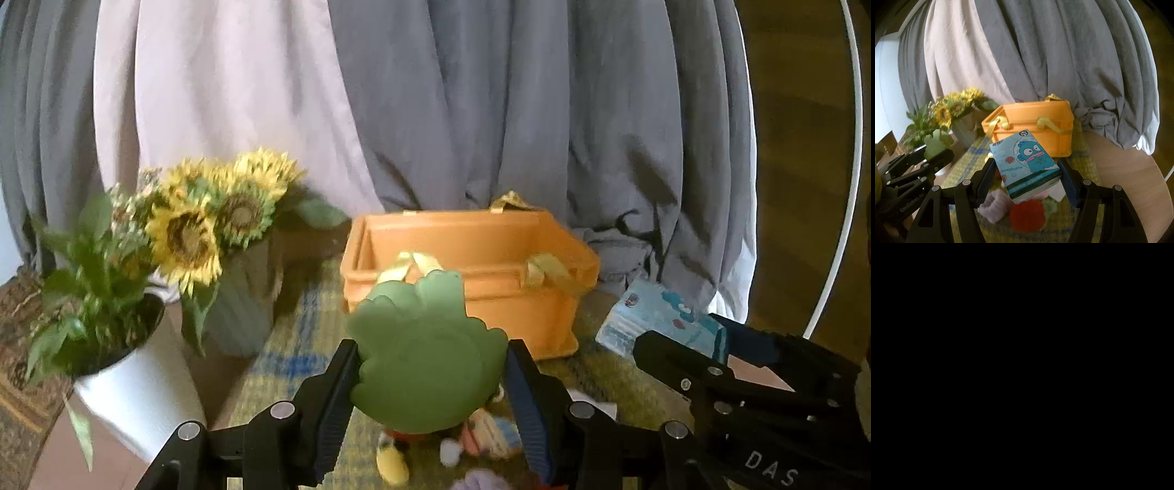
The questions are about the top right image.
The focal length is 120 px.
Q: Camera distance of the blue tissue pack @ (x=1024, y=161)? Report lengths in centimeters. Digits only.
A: 10.2
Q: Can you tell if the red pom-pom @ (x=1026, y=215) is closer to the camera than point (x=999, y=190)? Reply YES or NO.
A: YES
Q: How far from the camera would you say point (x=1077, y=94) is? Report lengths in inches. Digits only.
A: 17.8
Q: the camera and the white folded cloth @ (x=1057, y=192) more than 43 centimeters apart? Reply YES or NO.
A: NO
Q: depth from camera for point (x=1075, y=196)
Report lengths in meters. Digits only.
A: 0.062
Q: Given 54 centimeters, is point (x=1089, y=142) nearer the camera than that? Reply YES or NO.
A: YES
